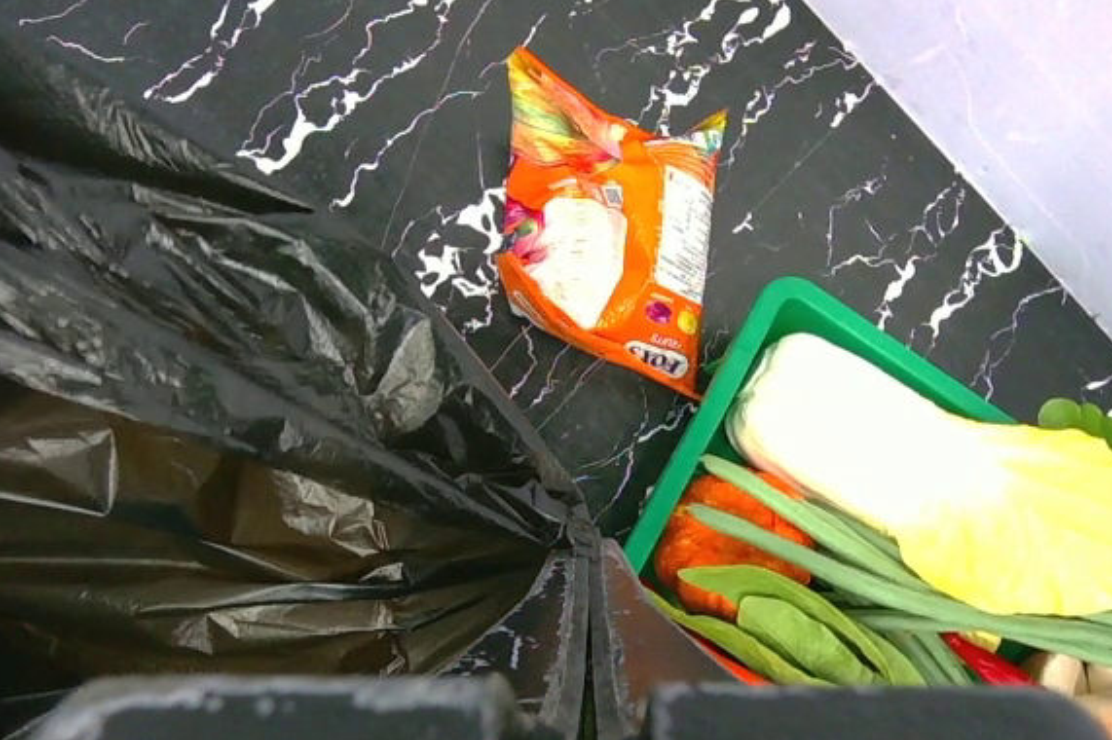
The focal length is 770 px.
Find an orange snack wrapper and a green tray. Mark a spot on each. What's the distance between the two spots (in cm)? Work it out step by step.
Orange snack wrapper: pixel (602, 261), depth: about 37.7 cm
Green tray: pixel (793, 304), depth: about 37.9 cm
Difference across the image: about 9.7 cm
Depth difference = 37.9 - 37.7 = 0.2 cm
Total distance = sqrt(difference across the image^2 + depth difference^2) = sqrt(9.7^2 + 0.2^2) = 9.7 cm
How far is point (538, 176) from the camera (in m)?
0.387
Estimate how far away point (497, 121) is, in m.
0.414
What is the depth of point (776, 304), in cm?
37.3
